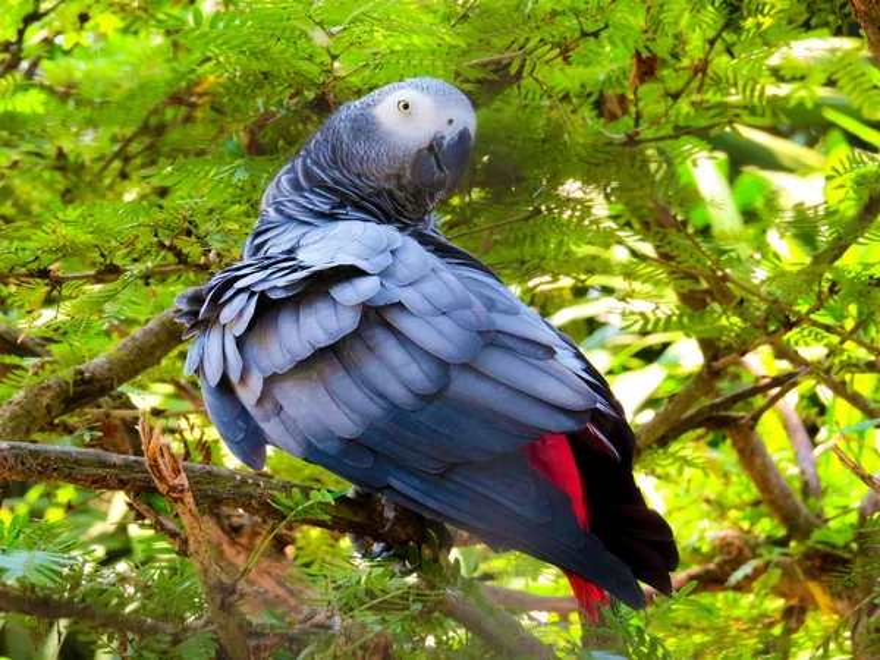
<question>Quick one: depth of the african grey parrot located at x=420, y=355 (cm)? Just the number.</question>
<answer>68.3</answer>
<question>How far away does the spot at x=427, y=68 sit from the point where this was shot (cm)? Just the number.</question>
<answer>82.0</answer>
<question>30cm — is the spot at x=310, y=74 closer than that to the camera? (Y/N)</question>
<answer>N</answer>
